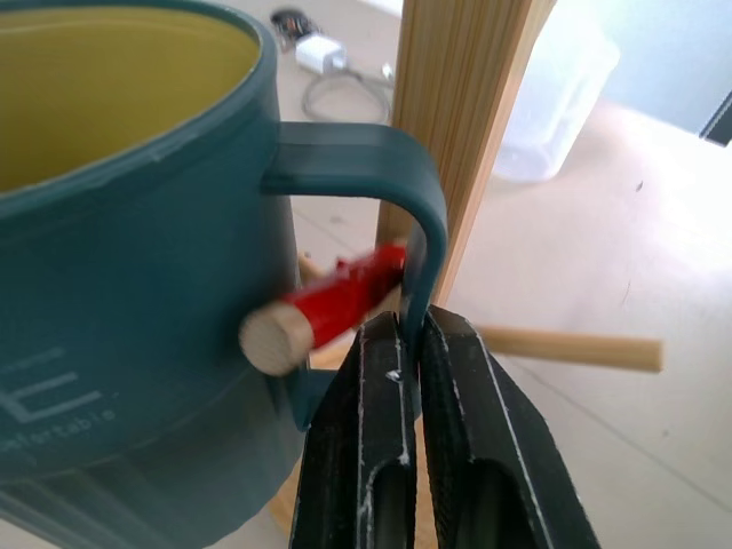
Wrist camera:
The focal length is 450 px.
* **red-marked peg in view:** YES
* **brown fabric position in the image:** no brown fabric in this image
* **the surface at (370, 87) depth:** 51 centimeters
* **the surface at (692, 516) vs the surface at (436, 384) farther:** the surface at (692, 516)
